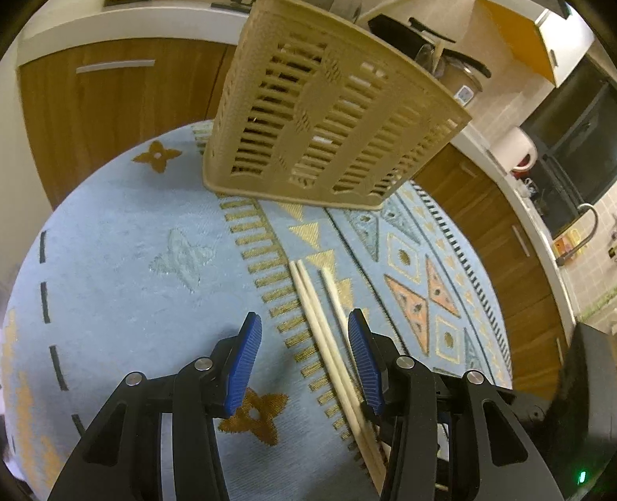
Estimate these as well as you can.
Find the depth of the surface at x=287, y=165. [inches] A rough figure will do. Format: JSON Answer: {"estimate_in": 7}
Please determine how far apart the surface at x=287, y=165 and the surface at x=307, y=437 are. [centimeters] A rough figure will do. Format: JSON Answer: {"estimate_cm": 19}
